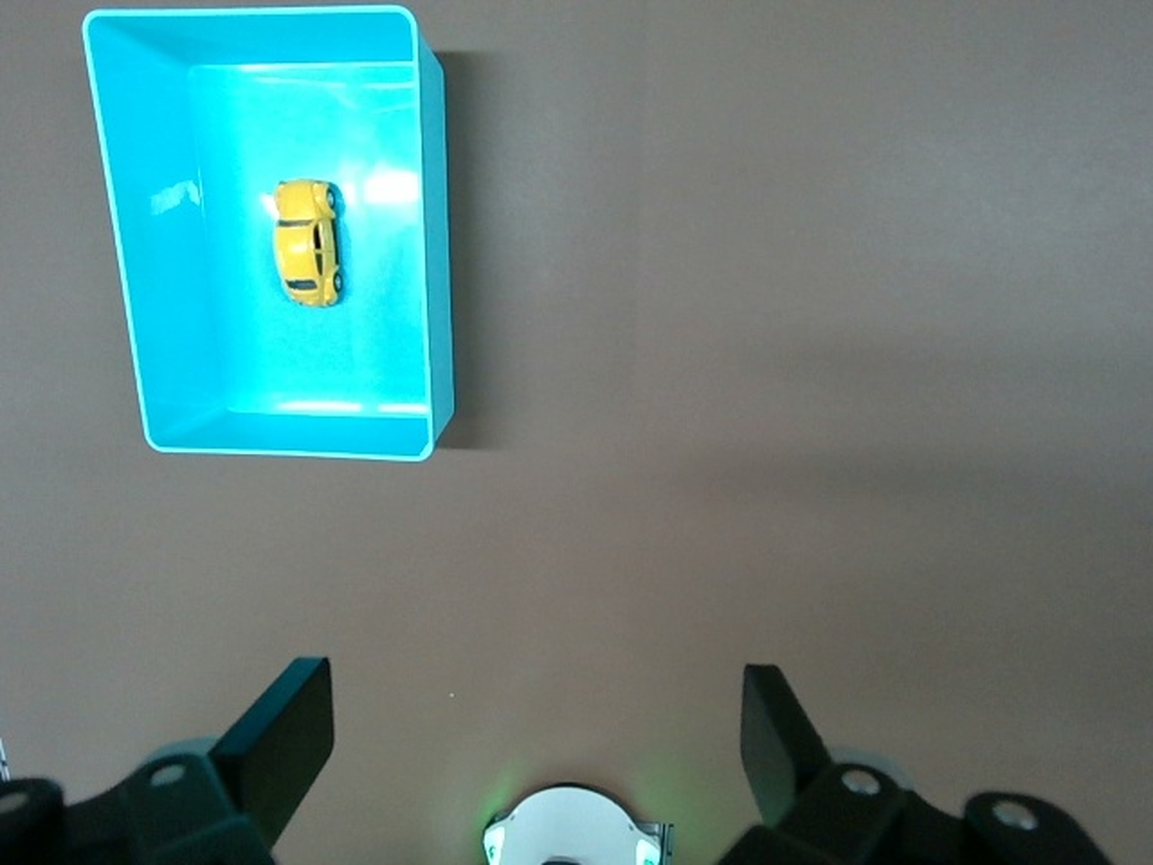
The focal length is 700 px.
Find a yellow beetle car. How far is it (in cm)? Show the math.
Location: (310, 274)
Opposite edges: (301, 179), (311, 305)
Size in pixels = sqrt((311 - 301)**2 + (305 - 179)**2) = 126 px
Physical size ~ 10.3 cm
Depth = focal length * physical size / size in pixels = 700 * 10.3 / 126 = 57.2 cm
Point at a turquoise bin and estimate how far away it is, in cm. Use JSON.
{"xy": [222, 103], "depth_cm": 58.6}
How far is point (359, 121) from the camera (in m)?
0.582
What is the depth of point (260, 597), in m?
0.707
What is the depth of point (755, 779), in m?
0.139
